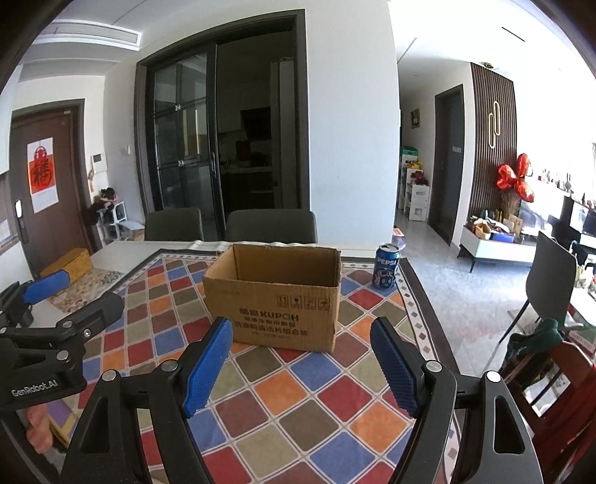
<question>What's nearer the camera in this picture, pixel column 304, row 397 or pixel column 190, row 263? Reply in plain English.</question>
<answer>That's pixel column 304, row 397.</answer>
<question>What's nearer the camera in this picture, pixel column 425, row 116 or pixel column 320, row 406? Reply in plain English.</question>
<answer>That's pixel column 320, row 406.</answer>
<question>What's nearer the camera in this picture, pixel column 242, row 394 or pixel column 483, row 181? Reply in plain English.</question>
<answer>That's pixel column 242, row 394.</answer>
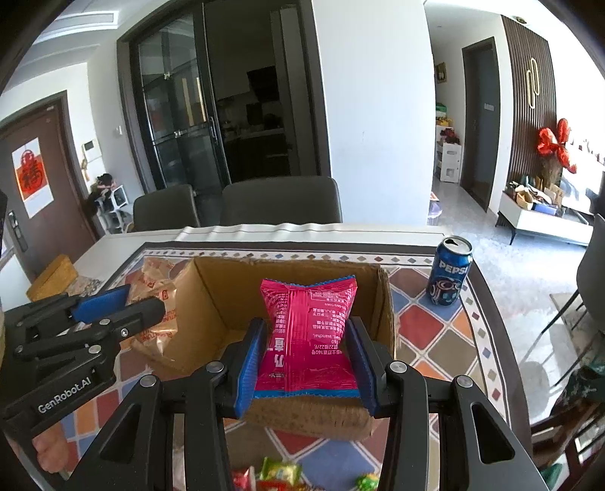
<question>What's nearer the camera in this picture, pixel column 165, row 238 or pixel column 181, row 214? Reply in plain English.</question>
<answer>That's pixel column 165, row 238.</answer>
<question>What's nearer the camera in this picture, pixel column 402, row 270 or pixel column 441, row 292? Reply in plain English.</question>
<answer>That's pixel column 441, row 292.</answer>
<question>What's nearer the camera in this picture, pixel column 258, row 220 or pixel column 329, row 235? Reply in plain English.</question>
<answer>That's pixel column 329, row 235.</answer>
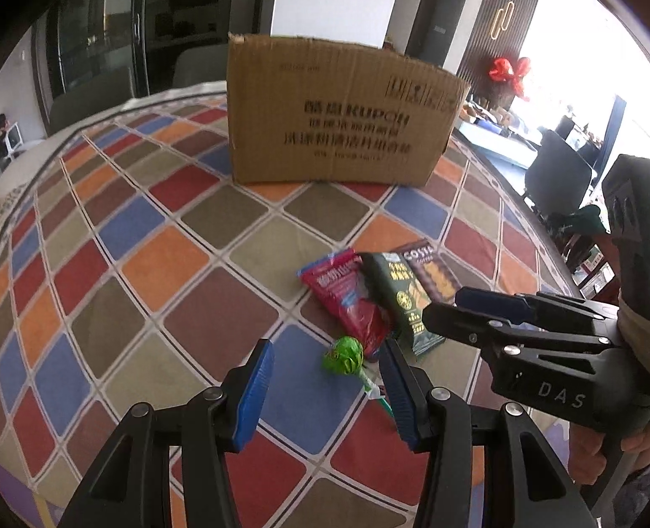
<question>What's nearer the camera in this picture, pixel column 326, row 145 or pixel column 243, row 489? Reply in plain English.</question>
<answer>That's pixel column 243, row 489.</answer>
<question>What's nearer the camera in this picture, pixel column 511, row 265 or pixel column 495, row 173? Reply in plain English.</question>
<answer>That's pixel column 511, row 265.</answer>
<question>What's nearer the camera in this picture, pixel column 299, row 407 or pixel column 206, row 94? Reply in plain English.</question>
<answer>That's pixel column 299, row 407.</answer>
